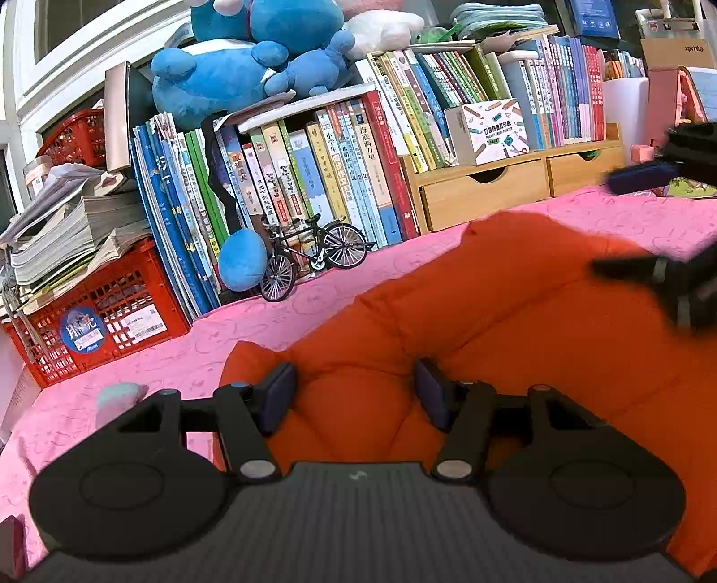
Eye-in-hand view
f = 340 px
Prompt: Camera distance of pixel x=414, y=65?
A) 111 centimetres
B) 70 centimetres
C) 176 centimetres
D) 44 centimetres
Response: D

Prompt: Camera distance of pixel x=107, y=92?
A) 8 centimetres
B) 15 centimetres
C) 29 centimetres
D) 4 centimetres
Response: C

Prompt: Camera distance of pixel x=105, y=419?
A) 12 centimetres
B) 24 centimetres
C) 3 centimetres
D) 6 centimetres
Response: B

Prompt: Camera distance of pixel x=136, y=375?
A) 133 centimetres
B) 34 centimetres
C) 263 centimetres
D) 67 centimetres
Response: B

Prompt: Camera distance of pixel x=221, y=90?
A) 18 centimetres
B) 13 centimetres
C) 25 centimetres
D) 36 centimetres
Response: D

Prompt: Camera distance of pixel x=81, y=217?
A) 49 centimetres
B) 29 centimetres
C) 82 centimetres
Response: B

